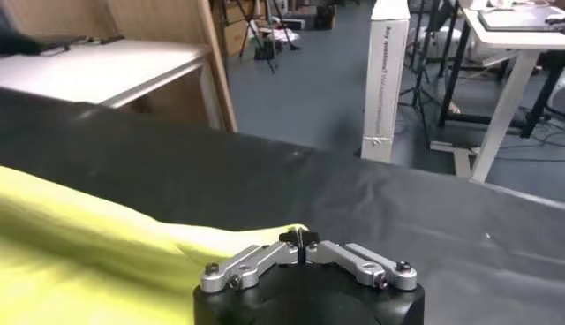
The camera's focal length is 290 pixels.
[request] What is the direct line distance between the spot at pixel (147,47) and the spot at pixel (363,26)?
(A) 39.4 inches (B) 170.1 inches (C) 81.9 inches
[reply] (B)
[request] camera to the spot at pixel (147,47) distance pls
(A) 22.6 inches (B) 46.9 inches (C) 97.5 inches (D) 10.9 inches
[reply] (B)
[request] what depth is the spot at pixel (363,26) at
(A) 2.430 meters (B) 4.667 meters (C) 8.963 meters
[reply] (B)
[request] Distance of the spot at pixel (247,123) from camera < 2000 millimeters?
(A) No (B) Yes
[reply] (A)
